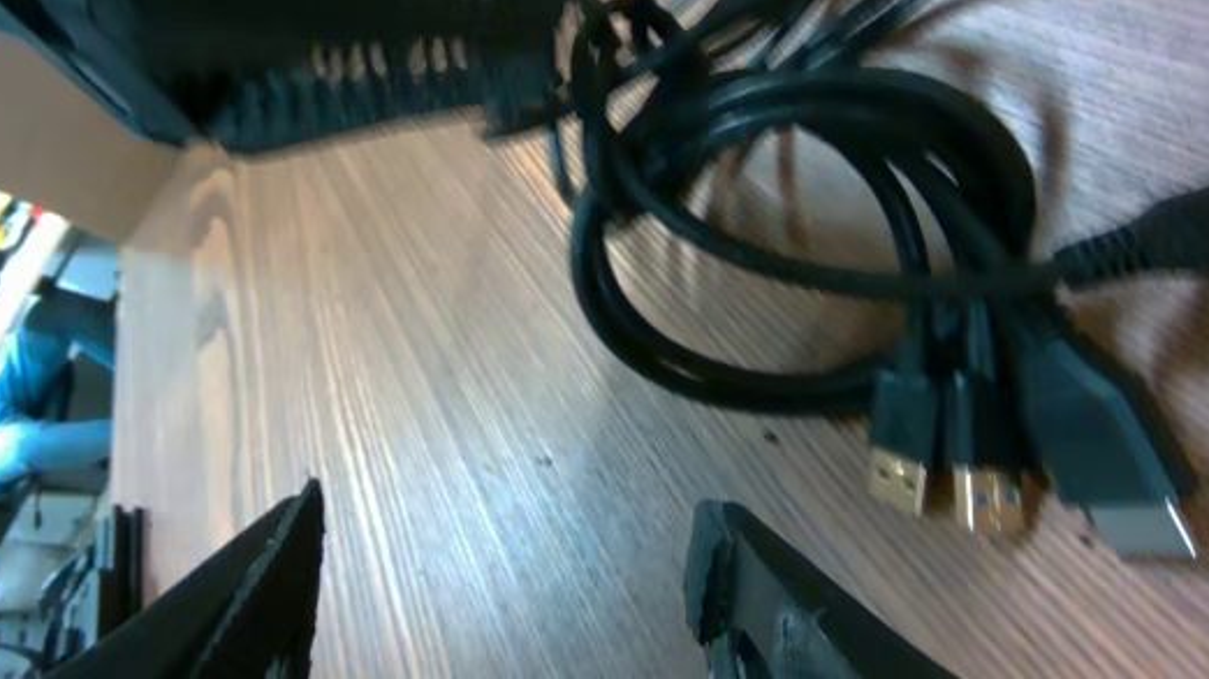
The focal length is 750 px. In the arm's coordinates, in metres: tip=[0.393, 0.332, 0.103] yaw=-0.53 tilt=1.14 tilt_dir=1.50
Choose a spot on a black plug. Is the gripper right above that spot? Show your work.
Black plug: pixel (1108, 448)
Where the gripper would land: (866, 605)
Error right in the picture ≈ 0.054 m
Error up in the picture ≈ 0.022 m
Picture right, in the arm's axes = (cos(yaw), sin(yaw)) = (cos(-0.53), sin(-0.53)) = (0.863, -0.506)
Picture up, in the arm's axes = (-sin(yaw), cos(yaw)) = (0.506, 0.863)
Move = error right · picture right + error up · picture up = 0.054 · (0.863, -0.506) + 0.022 · (0.506, 0.863) = (0.058, -0.008) m
New position = tip + move = (0.393, 0.332) + (0.058, -0.008) = (0.451, 0.324) m
Distance to move = √(0.058² + (-0.008)²) = 0.059 m
Lined up (within 0.02 m)? 0.059 ≥ 0.02, so no
